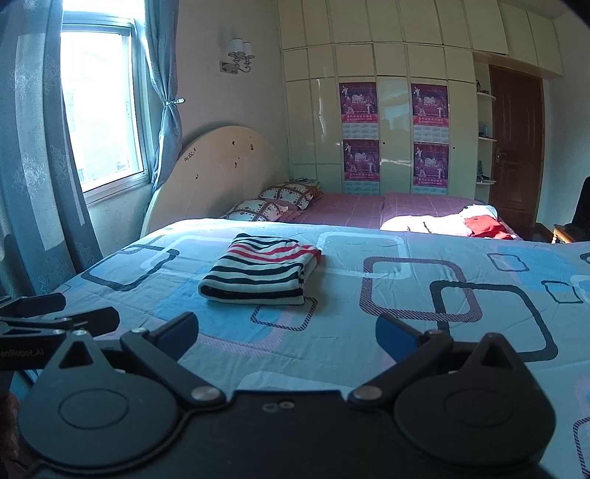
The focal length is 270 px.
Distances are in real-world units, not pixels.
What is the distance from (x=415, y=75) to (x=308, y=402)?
2980 mm

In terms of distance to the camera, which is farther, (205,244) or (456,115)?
(456,115)

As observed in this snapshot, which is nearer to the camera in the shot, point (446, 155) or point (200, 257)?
point (200, 257)

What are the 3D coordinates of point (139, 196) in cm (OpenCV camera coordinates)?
(-75.9, -28.4, 123.2)

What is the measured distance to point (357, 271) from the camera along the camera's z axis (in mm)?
637

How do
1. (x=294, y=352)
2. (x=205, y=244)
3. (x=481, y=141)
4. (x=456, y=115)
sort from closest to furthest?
(x=294, y=352)
(x=205, y=244)
(x=456, y=115)
(x=481, y=141)

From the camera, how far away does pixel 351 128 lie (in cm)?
259.0

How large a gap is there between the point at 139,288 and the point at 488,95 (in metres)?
3.341

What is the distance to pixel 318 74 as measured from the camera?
2407 mm

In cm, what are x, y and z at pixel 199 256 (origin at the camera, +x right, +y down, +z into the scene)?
(-25.9, 1.2, 76.4)

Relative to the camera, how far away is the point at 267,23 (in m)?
2.025

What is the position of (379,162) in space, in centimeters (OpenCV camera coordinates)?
(94.2, -93.9, 267.0)

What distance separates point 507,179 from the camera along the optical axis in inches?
99.42

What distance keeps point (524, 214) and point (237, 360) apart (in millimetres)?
3821

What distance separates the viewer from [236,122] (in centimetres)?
192.6

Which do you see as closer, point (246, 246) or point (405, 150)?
point (246, 246)

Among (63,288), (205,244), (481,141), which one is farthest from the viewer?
(481,141)

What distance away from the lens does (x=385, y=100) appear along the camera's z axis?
92.25 inches

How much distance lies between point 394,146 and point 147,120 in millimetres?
2302

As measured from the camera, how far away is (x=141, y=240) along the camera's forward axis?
0.899m

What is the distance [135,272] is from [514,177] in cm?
381.4

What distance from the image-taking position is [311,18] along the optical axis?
2.095m

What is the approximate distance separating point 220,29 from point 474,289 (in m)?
2.195
